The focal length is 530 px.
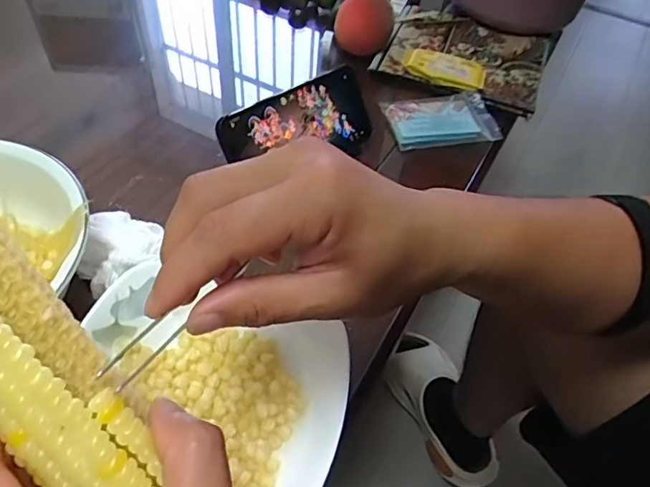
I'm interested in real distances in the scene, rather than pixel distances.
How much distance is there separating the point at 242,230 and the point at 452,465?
739 millimetres

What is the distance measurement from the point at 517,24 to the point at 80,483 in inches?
29.29

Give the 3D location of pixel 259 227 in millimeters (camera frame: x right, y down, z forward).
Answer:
(-25, -6, 204)

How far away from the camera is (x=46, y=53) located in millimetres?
2294

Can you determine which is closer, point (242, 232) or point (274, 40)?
point (242, 232)

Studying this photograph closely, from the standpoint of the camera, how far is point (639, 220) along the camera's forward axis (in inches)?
12.98

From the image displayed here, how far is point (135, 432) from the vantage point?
7.68 inches

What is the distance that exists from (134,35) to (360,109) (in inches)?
88.02

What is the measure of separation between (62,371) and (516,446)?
2.697 ft

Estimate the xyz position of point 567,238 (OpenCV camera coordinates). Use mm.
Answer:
(135, -3, 295)

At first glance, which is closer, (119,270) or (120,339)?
(120,339)

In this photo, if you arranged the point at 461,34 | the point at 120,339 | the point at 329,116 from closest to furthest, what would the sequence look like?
the point at 120,339
the point at 329,116
the point at 461,34

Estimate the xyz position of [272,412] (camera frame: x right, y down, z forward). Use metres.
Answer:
(-0.034, 0.111, 0.347)

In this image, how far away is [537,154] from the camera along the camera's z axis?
1437mm

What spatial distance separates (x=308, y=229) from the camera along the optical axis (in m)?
0.21

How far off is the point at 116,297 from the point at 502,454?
721mm

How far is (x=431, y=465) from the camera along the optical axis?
852 mm

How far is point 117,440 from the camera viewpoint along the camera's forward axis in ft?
0.63

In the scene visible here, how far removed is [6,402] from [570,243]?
0.899 ft

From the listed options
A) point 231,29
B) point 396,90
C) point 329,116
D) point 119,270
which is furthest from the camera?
point 231,29

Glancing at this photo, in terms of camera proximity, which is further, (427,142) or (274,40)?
(274,40)

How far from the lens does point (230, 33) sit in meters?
2.66

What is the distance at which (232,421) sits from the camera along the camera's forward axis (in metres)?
0.34
